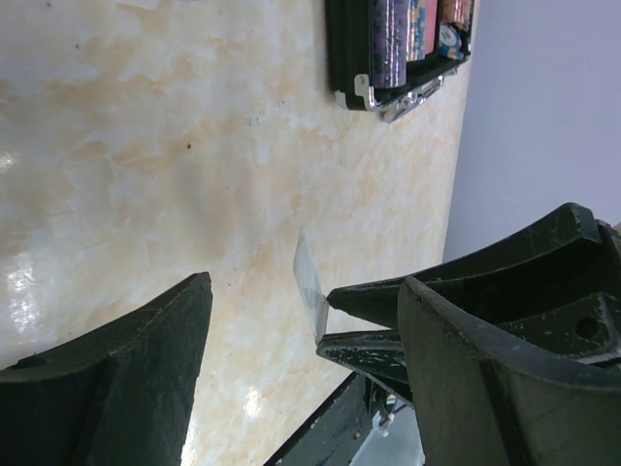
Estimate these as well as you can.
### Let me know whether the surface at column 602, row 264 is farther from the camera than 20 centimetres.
No

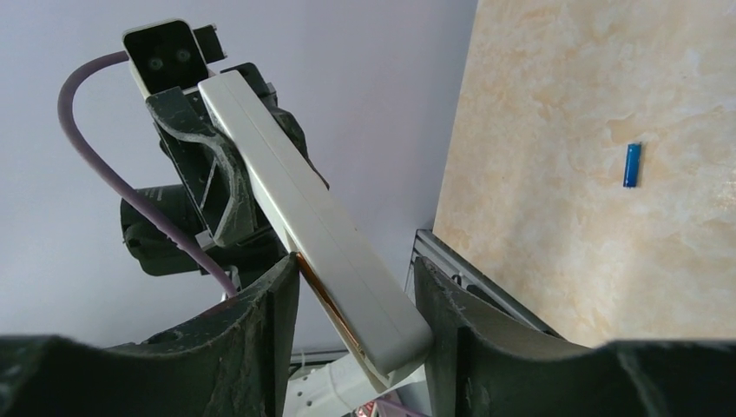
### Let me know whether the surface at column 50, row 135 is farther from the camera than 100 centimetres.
No

